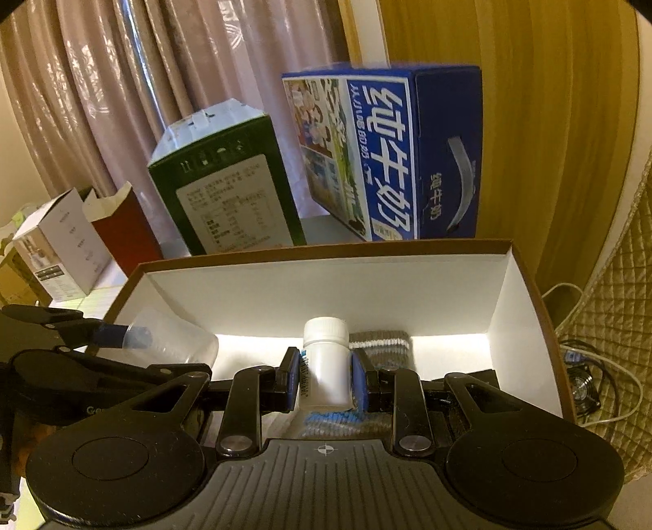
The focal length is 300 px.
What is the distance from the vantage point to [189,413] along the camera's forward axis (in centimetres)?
6.6

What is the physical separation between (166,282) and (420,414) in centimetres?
28.8

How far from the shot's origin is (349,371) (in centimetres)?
13.4

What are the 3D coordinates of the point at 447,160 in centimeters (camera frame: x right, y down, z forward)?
(10.7, -10.7, 23.7)

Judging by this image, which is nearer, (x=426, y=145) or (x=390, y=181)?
(x=426, y=145)

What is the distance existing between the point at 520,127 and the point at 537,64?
11.2 cm

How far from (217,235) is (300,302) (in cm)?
11.9

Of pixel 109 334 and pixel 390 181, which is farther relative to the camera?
pixel 390 181

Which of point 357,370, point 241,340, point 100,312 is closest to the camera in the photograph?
point 357,370

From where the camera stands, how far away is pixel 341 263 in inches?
9.17

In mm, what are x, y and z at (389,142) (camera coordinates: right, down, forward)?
(58, -125, 248)

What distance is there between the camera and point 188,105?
3.364ft

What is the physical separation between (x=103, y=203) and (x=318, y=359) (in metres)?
0.47

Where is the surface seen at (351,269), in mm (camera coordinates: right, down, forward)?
(21, -10, 235)

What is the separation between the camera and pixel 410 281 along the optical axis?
235mm

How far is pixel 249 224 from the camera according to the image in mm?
313

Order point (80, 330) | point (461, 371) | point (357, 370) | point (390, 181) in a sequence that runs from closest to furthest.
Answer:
point (357, 370), point (80, 330), point (461, 371), point (390, 181)

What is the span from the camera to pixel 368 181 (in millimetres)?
317

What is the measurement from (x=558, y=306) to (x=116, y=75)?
180.7cm

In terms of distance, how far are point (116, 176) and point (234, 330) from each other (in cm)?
143.8

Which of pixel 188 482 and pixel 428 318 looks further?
pixel 428 318

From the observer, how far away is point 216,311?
0.31 m

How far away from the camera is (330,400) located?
12.4cm
